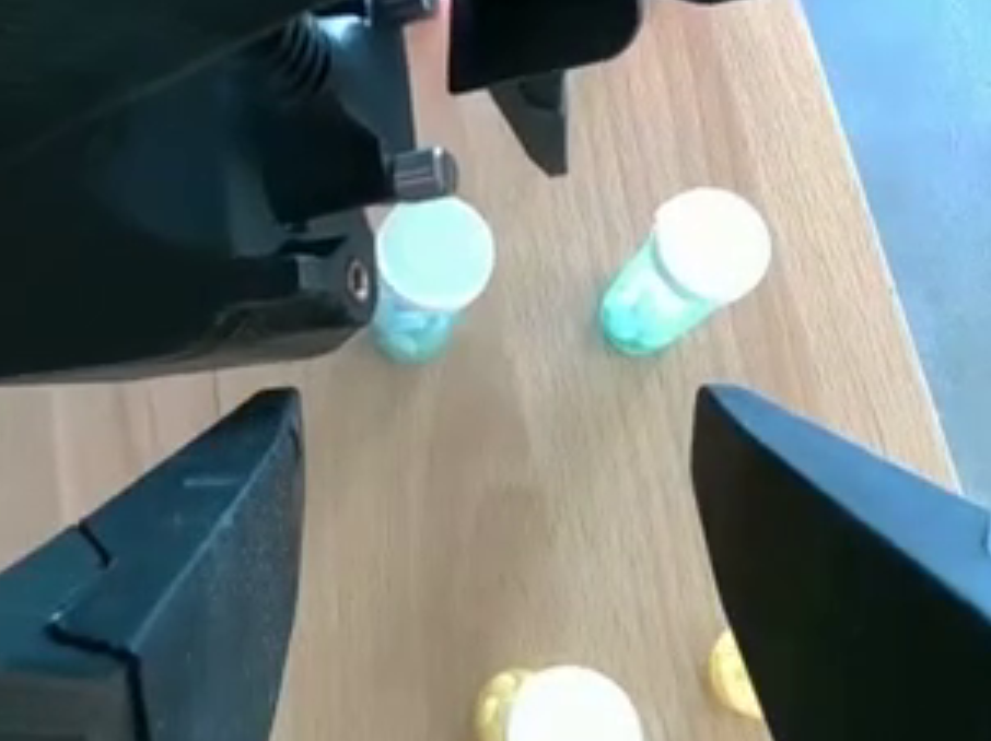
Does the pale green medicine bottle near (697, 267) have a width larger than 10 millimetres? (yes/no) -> yes
